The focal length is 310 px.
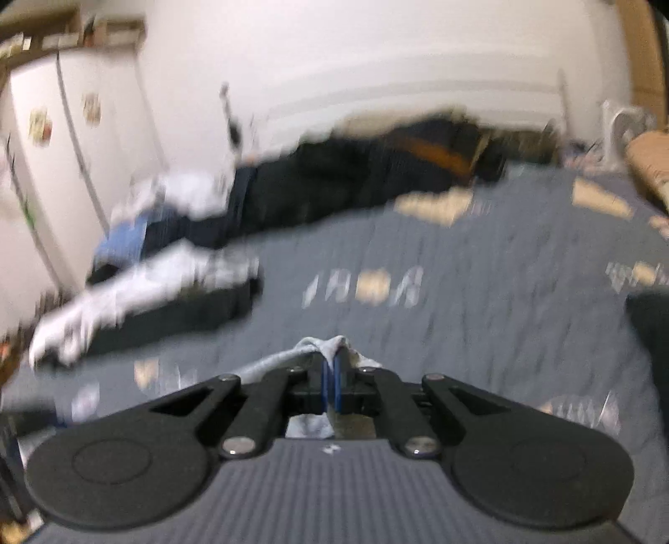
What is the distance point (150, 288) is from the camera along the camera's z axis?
62.1 cm

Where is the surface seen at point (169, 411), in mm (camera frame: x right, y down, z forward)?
(-43, 35, 69)

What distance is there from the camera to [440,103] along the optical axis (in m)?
1.379

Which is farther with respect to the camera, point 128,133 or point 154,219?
point 128,133

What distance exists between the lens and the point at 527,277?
44.6 cm

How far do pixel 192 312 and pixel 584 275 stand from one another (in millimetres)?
707

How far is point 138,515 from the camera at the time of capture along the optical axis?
3.0 cm

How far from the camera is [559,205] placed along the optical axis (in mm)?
640

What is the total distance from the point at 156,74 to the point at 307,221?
7.348ft

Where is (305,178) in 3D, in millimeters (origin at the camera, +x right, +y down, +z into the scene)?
(-69, -275, 806)

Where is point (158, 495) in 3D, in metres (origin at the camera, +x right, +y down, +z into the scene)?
(-0.028, 0.035, 0.036)

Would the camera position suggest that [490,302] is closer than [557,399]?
No

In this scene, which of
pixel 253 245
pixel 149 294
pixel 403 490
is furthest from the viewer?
pixel 253 245

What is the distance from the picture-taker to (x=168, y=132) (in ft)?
6.835

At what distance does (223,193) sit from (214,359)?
1.051 m

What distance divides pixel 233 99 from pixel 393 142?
1.509m

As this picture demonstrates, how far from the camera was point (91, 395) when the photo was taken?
0.404 metres

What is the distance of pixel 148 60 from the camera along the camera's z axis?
67.45 inches

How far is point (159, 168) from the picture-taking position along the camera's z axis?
7.308 feet

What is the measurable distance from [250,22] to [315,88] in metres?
0.686

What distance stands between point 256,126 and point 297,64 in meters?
0.515

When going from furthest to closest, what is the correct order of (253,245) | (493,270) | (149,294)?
(253,245) > (149,294) > (493,270)

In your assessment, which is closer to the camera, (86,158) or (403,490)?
(403,490)
